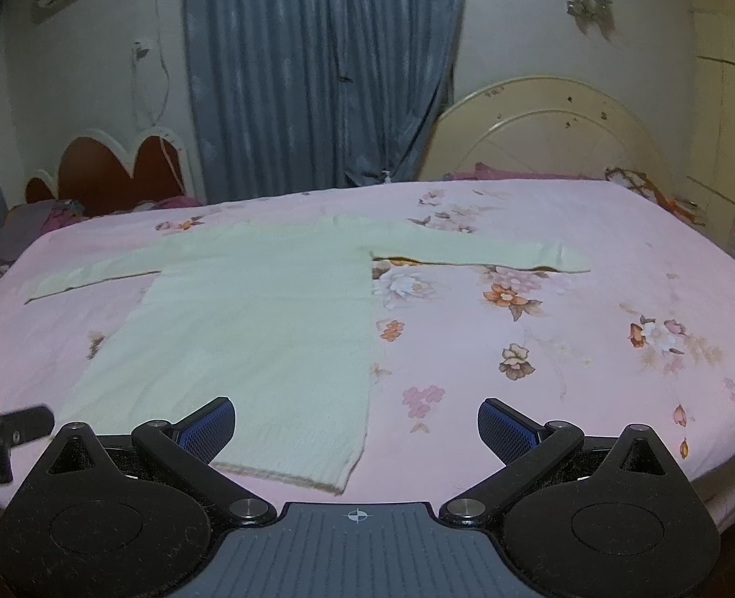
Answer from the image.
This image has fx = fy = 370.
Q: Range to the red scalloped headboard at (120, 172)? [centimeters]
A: around 173.3 cm
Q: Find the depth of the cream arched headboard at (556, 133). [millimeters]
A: around 1780 mm
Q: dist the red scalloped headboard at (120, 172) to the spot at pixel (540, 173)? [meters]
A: around 2.478 m
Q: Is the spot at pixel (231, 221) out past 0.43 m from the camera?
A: yep
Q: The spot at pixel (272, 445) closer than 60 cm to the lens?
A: yep
